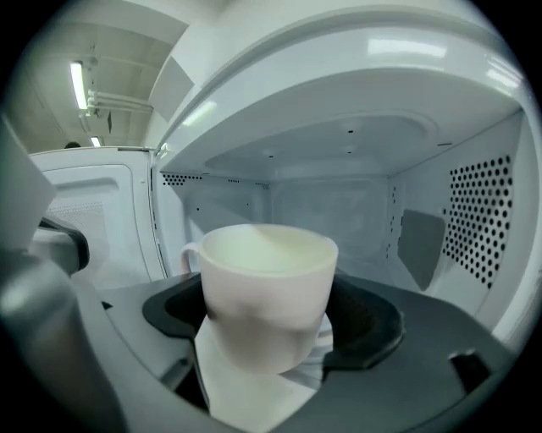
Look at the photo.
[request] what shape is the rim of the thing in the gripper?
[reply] The rim is round, and looks like an oval from this angle.
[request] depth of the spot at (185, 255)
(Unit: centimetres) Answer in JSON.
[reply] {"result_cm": 8.0}
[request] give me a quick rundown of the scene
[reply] A gripper with dark jaws is around a pale cup at the opening of a white microwave. The microwave door is swung open on the left, and the inside looks empty. A ceiling with lit strip lights shows at the upper left.
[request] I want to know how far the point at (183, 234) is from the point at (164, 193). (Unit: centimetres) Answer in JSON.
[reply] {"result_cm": 6.6}
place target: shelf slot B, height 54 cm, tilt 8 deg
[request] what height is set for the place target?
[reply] The place target height is set to 54 cm.
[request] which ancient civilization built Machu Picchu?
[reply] The Inca
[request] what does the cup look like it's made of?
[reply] Ceramic or hard plastic
